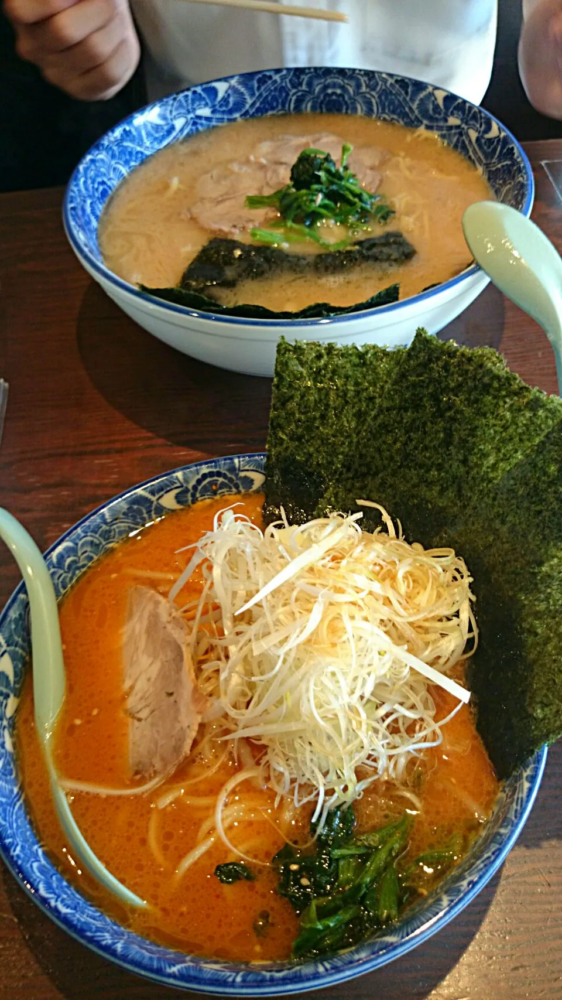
I'd like to know the distance between the chashu pork slice at 157,684 and the spot at 25,443. Use cm. Roughly is fine. Just the number. 14
How far does the camera sit from the chashu pork slice at 157,684? Use cm. Roughly is fine. Just the number. 30
Check whether the spot at 25,443 lies at a greater depth than the spot at 302,750. True or false? true
Find the depth of the spot at 69,572. Use cm. Roughly is fine. Just the number. 32
